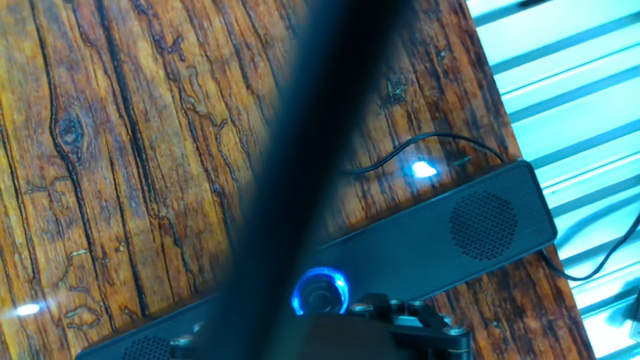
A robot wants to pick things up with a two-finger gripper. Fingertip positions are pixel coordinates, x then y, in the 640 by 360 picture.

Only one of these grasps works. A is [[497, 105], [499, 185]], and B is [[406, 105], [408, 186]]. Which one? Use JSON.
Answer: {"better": "B", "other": "slips"}

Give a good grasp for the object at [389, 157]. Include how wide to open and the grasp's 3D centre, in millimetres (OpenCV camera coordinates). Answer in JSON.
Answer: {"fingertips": [[427, 119], [431, 154]], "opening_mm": 27, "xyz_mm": [80, -37, 340]}

